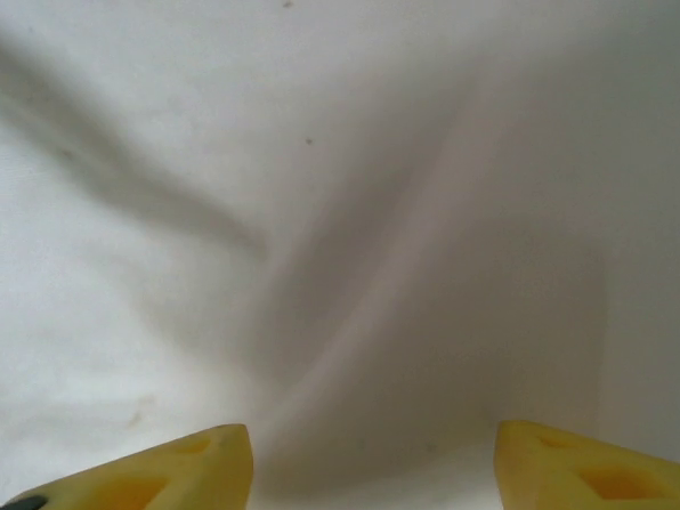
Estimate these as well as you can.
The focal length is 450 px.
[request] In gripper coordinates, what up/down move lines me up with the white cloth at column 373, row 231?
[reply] 3.5 cm up.
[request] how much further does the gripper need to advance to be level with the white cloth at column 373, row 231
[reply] About 3.3 cm.
